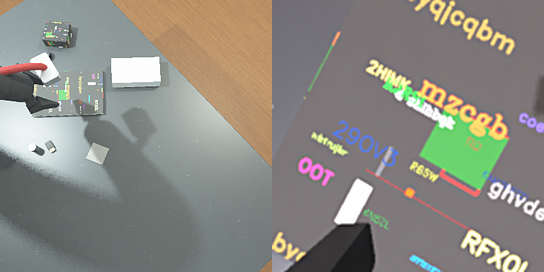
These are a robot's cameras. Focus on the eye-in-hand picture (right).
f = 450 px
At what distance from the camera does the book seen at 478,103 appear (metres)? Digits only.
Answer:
0.198
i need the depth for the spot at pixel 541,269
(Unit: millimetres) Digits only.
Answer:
188
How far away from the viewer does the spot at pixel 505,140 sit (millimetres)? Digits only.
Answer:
194
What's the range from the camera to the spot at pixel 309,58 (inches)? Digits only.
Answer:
9.3
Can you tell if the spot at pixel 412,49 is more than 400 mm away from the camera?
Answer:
Nope.
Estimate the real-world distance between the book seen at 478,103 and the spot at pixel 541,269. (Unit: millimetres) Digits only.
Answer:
77
